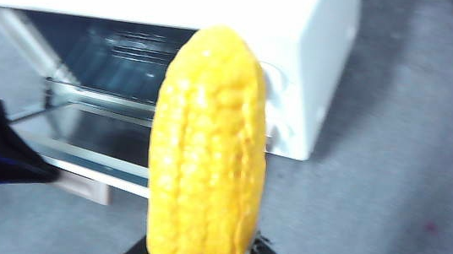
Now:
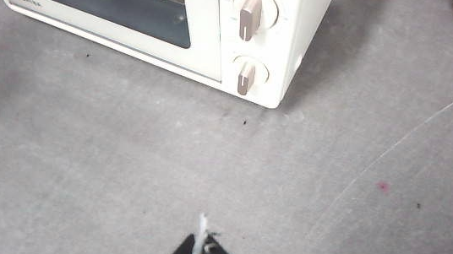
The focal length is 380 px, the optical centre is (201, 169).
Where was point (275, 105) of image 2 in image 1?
[306, 157]
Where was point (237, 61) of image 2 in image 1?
hidden
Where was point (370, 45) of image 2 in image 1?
[398, 86]
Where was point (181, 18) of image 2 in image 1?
hidden
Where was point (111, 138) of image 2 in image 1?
hidden
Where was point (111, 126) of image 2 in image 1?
hidden
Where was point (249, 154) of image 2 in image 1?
[287, 206]
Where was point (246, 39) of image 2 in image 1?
hidden
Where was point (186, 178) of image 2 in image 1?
hidden
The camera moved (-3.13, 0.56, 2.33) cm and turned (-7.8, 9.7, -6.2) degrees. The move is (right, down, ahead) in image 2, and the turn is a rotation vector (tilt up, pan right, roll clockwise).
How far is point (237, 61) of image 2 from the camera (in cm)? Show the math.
Same point in image 1: hidden, so can't triangulate
Estimated depth ≈ 36.0 cm
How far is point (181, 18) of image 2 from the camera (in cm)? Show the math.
Same point in image 1: hidden, so can't triangulate
Estimated depth ≈ 42.9 cm
